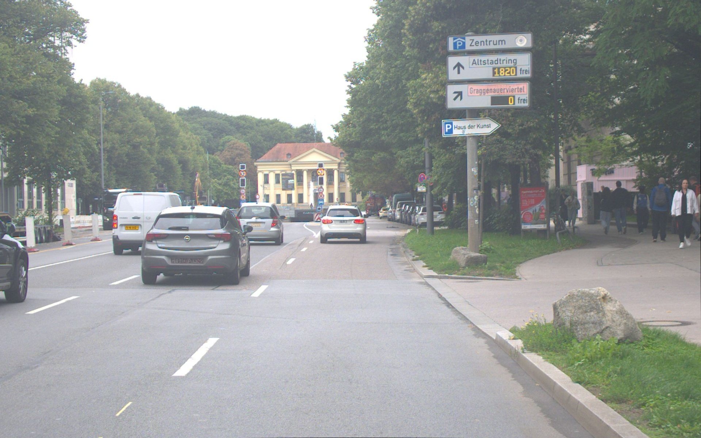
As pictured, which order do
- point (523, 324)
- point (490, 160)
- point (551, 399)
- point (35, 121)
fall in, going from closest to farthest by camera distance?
point (551, 399) → point (523, 324) → point (490, 160) → point (35, 121)

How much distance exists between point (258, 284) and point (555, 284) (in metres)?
5.76

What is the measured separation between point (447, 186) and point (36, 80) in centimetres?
2425

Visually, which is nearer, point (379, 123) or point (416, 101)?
point (416, 101)

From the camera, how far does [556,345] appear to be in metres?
11.5

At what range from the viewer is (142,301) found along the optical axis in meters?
19.8

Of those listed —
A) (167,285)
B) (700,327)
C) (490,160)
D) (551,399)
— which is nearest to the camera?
(551,399)

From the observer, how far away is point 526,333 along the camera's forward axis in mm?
14735

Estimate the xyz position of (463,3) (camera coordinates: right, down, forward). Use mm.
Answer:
(3212, -5873, 34956)

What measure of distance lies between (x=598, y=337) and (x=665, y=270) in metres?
14.9

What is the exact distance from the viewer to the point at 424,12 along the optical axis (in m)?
36.1

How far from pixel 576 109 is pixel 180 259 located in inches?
915

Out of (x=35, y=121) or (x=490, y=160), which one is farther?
(x=35, y=121)

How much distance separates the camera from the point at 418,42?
1698 inches

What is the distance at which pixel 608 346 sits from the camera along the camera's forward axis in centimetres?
1036

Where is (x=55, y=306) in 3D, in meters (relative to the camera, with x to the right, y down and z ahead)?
(-4.37, 1.36, 18.67)

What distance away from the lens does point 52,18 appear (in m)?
63.6

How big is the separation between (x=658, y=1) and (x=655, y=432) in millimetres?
23720

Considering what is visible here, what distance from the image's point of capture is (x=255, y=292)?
2203 centimetres

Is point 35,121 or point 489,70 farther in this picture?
point 35,121

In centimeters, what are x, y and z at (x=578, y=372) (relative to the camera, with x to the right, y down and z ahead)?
(189, 128, 1023)

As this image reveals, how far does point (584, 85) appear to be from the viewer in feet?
138

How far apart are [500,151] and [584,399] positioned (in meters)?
20.8
